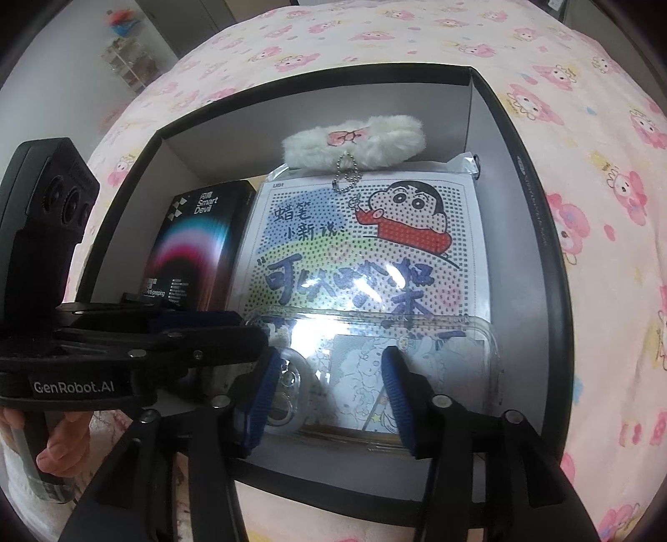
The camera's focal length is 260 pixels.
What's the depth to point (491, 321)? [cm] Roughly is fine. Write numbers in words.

twelve centimetres

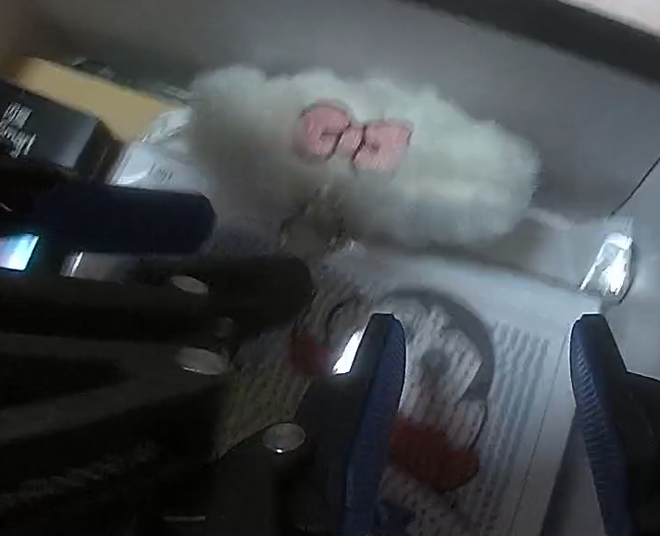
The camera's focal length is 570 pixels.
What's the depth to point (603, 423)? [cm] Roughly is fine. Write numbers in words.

eight centimetres

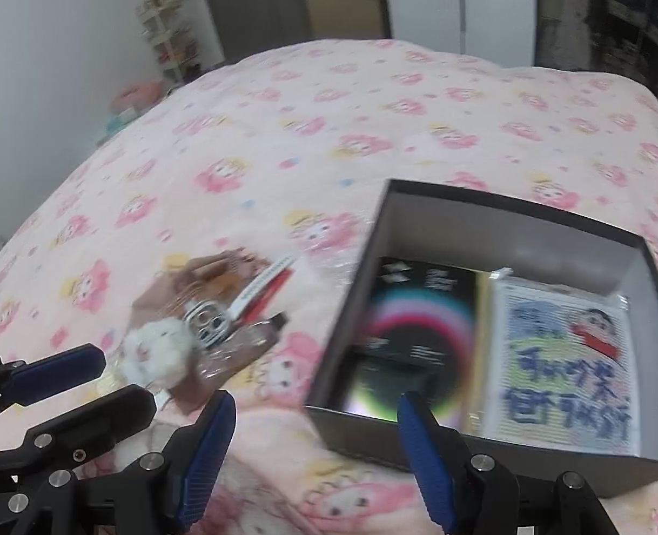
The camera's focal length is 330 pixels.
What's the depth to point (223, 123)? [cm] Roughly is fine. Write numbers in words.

sixty centimetres

